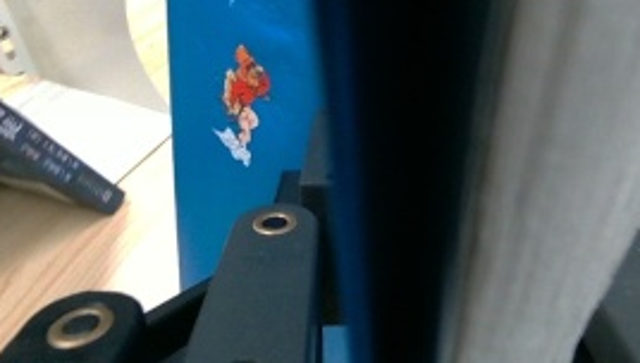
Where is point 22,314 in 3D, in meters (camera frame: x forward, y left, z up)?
(0.260, 0.139, -0.062)

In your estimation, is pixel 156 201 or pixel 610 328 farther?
pixel 156 201

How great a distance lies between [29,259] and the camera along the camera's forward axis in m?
0.28

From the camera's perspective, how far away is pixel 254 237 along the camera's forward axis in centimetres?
7.6

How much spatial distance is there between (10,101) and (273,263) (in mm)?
389

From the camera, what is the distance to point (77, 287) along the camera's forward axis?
10.60 inches

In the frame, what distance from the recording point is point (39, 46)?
1.254 ft

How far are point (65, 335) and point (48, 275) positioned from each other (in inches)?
9.45

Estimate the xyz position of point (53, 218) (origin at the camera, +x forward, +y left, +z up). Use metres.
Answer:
(0.305, 0.147, -0.020)

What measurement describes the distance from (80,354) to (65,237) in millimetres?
260

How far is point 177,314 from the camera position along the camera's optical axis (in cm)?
7.6

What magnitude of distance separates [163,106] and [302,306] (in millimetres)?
324

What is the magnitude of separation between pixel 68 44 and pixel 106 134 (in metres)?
0.07

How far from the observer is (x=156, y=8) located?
50.3cm

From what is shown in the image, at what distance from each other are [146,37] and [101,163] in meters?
0.17

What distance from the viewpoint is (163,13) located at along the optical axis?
49.4cm

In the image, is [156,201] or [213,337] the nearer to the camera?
[213,337]

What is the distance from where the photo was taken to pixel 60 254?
28.6cm

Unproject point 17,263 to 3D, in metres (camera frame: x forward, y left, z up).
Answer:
(0.282, 0.153, -0.042)

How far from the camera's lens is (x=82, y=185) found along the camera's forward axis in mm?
276
